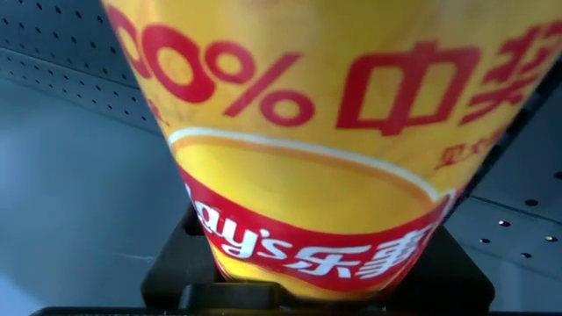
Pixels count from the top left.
* **camera distance difference the spot at pixel (118, 68) vs the spot at pixel (525, 272):** 113mm
* **distance from camera to the spot at pixel (548, 223):** 179mm
* **depth at the spot at pixel (523, 288):** 197mm
* **depth to the spot at pixel (521, 213):** 183mm
* **the spot at pixel (129, 137) depth estimate:** 330mm
* **estimated 3D distance, the spot at pixel (129, 137) to the spot at pixel (118, 68):** 77mm
